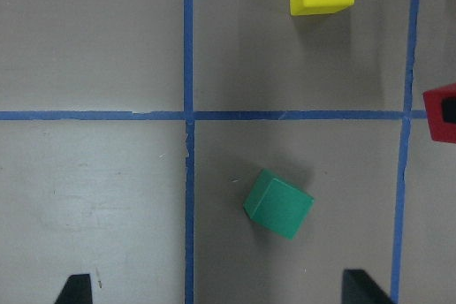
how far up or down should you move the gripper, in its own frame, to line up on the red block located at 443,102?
6.3 centimeters up
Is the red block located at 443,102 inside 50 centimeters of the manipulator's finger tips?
yes
